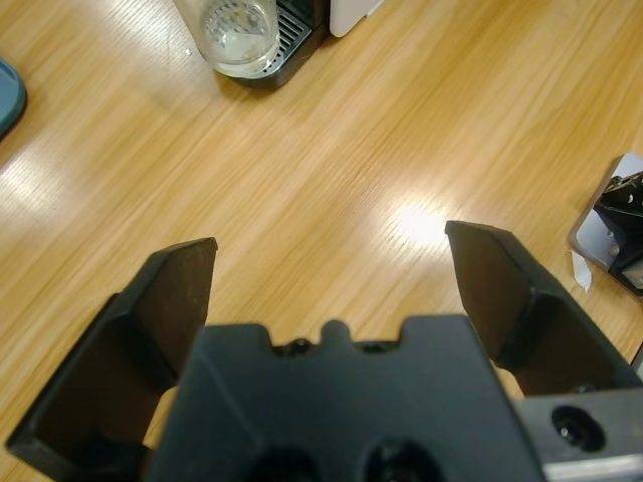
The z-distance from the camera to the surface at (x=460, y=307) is 25.3 cm.
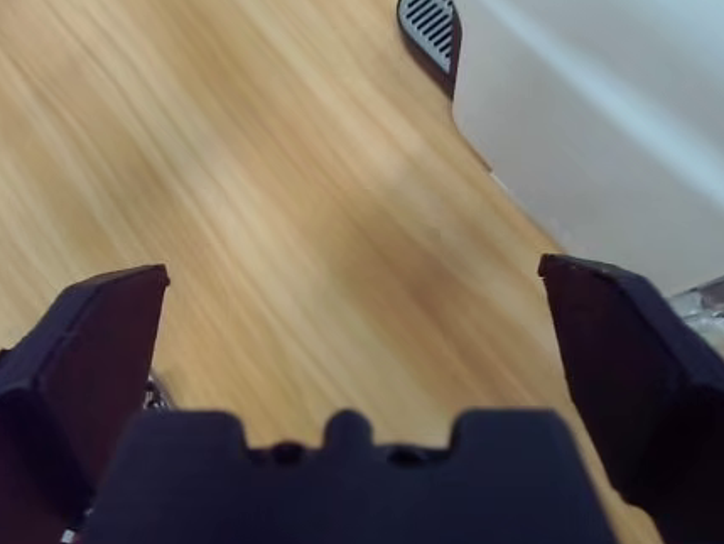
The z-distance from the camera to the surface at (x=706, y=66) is 17.1 cm.
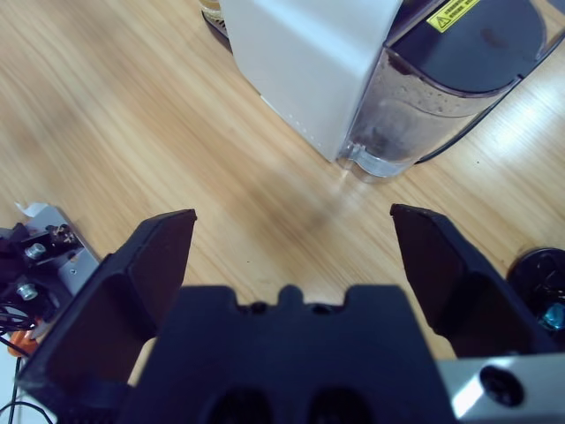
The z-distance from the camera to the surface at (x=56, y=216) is 30.0 cm.
